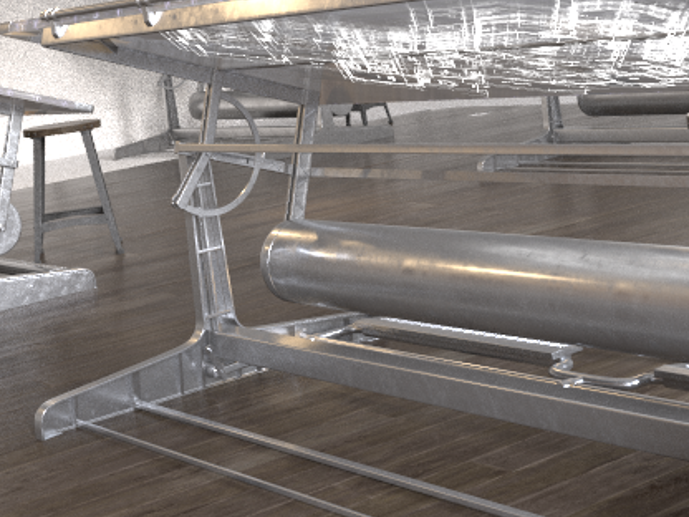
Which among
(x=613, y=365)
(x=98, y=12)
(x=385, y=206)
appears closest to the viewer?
(x=98, y=12)

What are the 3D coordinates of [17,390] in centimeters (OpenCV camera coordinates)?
(-82, 33, 369)

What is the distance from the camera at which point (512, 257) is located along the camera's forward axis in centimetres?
284

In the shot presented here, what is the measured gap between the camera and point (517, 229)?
5.12 meters

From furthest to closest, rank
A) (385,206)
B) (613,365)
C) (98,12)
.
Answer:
(385,206), (613,365), (98,12)

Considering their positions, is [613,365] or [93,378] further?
[93,378]

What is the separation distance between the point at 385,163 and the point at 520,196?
5.84 ft

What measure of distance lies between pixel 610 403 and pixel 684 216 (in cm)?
258

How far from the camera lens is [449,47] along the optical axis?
272 centimetres

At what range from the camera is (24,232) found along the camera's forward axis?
6.61 m

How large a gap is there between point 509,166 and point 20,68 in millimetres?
4660

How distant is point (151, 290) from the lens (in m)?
4.82

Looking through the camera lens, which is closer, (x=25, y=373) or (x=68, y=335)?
(x=25, y=373)

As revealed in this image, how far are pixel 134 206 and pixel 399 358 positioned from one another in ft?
13.9

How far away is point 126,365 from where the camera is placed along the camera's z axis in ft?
12.5

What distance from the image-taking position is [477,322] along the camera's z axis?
2937mm

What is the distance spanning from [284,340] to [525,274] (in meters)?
0.69

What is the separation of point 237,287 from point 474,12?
2448mm

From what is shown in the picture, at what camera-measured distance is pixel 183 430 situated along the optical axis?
3.17 meters

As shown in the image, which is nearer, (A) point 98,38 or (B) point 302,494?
(B) point 302,494

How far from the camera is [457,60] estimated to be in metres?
2.85

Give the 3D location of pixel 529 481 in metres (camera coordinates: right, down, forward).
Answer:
(0.31, 0.38, 2.62)

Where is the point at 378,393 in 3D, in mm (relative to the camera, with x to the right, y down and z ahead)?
(71, 291, 3281)
